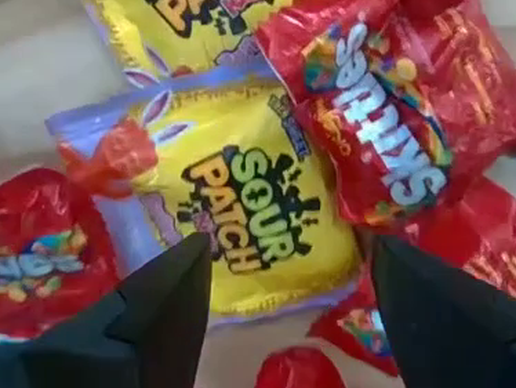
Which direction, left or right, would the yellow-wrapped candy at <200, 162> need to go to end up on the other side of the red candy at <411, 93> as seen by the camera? right
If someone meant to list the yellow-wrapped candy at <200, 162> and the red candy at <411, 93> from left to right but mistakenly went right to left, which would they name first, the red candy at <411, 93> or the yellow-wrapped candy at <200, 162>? the red candy
